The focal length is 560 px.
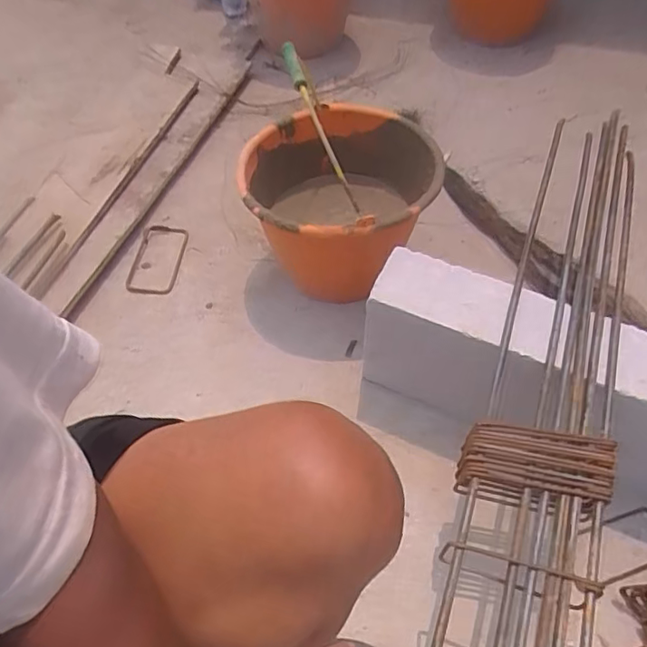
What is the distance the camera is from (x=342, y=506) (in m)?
0.30

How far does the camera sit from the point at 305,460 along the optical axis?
0.30m

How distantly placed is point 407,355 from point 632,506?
385mm

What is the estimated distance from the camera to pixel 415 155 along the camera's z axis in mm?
1016

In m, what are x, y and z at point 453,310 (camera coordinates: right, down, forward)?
(0.170, -0.016, 0.729)

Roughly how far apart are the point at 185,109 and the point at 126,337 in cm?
65.6

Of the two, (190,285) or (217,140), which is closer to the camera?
(190,285)

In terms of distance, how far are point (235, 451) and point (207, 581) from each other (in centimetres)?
7.6

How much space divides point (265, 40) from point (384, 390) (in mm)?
1260

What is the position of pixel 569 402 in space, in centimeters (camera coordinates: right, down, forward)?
(28.1, 9.1, 63.3)

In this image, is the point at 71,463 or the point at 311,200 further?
the point at 311,200

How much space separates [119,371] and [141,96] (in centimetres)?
76.4

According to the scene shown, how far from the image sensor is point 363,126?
1045mm

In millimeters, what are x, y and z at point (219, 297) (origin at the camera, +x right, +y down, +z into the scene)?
(-196, -48, 1056)

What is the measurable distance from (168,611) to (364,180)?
0.92 metres

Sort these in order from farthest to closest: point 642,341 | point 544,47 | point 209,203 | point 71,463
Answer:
point 544,47 → point 209,203 → point 642,341 → point 71,463

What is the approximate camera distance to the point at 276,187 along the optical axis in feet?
3.72

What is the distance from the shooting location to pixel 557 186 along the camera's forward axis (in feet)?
3.75

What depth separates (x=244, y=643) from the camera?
312 millimetres

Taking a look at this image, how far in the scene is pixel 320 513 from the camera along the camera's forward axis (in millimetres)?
292

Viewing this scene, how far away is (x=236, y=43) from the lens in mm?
1774

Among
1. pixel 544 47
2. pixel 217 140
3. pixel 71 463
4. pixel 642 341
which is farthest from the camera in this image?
pixel 544 47

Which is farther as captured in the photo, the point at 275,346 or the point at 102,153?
the point at 102,153
